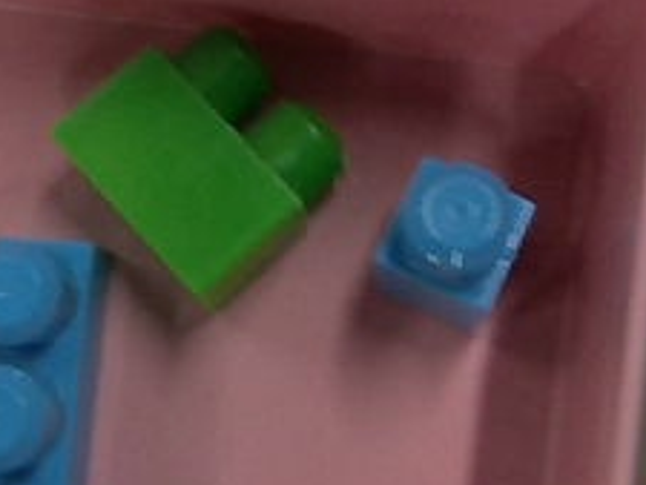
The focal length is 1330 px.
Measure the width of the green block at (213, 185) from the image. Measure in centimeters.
About 6.4 cm.
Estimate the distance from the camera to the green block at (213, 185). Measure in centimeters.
About 35.2 cm.
